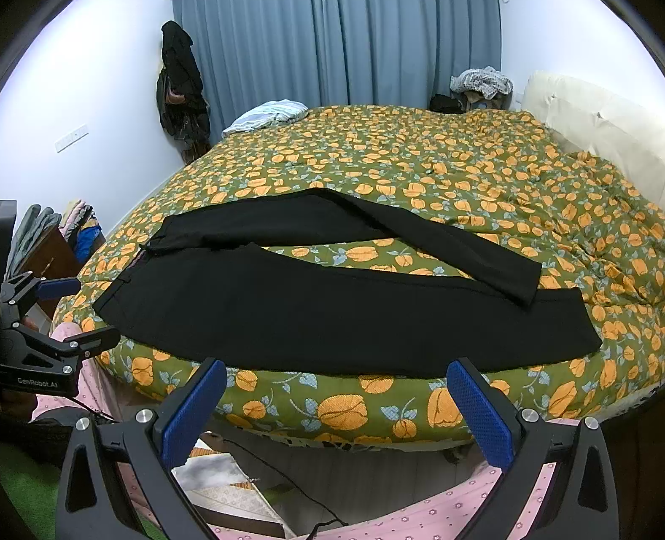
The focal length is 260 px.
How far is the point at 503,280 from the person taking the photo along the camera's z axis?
36.3 cm

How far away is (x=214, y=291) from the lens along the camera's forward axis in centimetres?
38.5

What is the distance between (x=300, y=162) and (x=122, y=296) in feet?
2.16

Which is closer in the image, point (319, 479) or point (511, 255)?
point (511, 255)

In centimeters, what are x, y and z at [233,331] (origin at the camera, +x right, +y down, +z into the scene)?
(-13.7, 8.3, 33.3)

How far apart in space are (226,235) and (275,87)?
2.41 meters

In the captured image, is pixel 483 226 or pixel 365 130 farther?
pixel 365 130

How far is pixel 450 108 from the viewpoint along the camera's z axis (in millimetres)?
1834

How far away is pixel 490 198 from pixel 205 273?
68.3 centimetres

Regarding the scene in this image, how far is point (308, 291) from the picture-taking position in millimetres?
374

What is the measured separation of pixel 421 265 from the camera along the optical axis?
41.3 cm

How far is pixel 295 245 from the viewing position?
0.48 metres

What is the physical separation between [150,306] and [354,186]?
0.52m

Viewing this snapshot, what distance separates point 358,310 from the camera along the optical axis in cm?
34.8

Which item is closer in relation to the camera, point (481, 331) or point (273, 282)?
point (481, 331)

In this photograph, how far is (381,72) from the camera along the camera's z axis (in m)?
1.81

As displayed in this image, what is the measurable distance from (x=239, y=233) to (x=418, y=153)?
713 mm

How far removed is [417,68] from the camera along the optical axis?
5.458 feet

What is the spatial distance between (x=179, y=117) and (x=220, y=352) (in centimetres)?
268.3

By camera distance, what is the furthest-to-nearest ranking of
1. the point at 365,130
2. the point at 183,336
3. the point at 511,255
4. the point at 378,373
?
1. the point at 365,130
2. the point at 511,255
3. the point at 183,336
4. the point at 378,373

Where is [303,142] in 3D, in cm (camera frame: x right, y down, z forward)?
(-11.7, -52.4, 97.1)

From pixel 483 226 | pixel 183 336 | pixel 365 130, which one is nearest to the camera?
pixel 183 336

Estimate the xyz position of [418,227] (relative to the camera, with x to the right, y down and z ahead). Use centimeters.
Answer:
(16.1, -8.1, 46.4)
